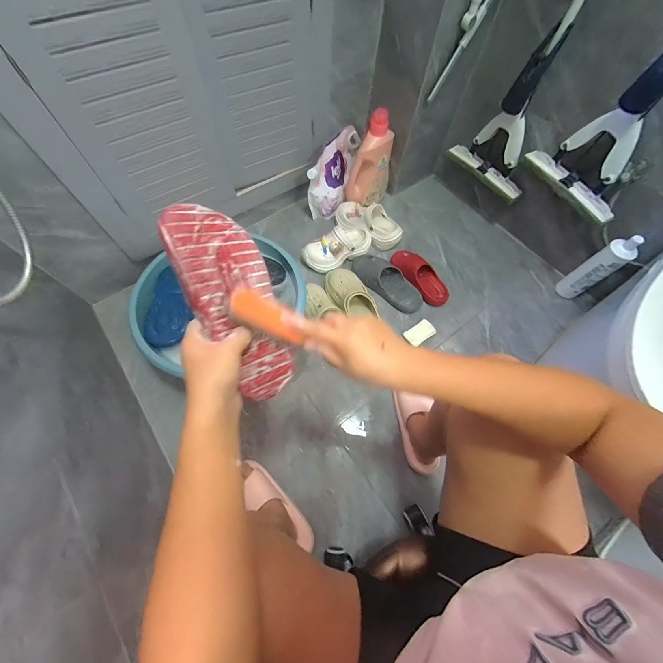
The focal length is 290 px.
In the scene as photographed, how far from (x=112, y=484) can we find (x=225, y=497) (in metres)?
0.399

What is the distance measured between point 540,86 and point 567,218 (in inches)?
15.79

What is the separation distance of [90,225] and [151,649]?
0.890 m

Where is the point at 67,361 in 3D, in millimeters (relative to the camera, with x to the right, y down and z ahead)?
(-562, 63, 621)

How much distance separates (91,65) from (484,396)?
3.004 ft

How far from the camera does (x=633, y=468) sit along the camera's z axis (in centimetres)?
28.1

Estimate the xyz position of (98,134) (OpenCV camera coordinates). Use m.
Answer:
(-0.519, -0.438, 0.651)

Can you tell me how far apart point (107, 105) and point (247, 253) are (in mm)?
609

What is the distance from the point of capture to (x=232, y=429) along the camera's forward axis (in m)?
0.300

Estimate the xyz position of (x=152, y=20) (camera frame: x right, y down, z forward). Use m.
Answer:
(-0.357, -0.621, 0.583)

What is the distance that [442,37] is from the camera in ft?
2.645

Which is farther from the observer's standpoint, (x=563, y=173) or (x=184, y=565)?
(x=563, y=173)

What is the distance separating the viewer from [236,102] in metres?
0.798

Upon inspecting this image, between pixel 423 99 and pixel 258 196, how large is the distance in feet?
2.061

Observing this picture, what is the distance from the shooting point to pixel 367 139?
39.48 inches

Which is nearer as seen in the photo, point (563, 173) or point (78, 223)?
point (78, 223)

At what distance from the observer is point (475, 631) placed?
25.5 cm

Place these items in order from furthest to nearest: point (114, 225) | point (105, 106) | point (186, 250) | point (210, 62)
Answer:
point (114, 225), point (210, 62), point (105, 106), point (186, 250)

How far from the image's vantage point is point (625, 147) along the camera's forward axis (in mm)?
739

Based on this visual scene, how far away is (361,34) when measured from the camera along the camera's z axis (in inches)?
35.52

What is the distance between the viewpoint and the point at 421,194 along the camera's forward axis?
1.195 metres

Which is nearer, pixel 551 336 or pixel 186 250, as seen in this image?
pixel 186 250

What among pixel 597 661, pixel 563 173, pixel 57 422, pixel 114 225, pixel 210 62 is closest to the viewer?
pixel 597 661
